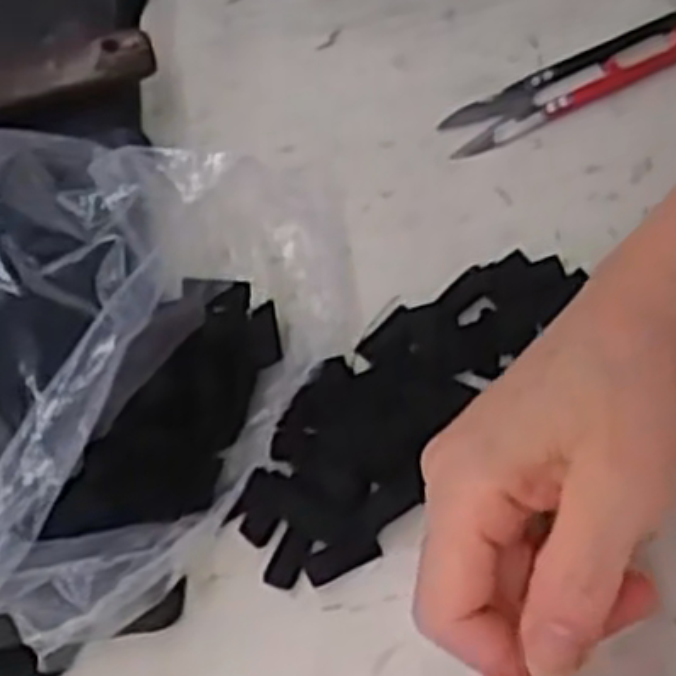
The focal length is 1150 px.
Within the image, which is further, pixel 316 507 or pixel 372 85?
pixel 372 85

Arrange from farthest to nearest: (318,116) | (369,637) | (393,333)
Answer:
(318,116), (393,333), (369,637)

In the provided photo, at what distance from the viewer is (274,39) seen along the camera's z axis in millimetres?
468

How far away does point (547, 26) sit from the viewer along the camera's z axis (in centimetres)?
44.4

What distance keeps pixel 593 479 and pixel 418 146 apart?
0.20m

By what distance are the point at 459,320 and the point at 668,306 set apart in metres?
0.11

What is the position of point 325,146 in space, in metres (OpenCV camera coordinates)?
(-0.005, -0.073, 0.440)

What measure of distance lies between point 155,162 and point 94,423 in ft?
0.34

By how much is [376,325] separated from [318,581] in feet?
0.29

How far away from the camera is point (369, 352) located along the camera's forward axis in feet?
1.29

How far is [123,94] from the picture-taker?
0.44 m

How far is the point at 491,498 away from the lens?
0.28 m

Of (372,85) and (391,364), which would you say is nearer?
(391,364)

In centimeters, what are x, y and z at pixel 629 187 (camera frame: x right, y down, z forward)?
(10.6, -5.4, 40.9)

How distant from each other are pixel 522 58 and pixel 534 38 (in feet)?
0.04

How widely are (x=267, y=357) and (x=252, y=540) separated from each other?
0.06 meters

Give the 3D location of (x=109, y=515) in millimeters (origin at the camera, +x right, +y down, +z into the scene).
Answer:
(-68, 53, 352)

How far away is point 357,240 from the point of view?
0.42 m

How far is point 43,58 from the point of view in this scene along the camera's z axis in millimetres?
447

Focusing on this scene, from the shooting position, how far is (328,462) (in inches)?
14.81

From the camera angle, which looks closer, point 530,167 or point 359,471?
point 359,471

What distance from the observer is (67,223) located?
0.36m

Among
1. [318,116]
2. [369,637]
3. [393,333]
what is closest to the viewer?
[369,637]
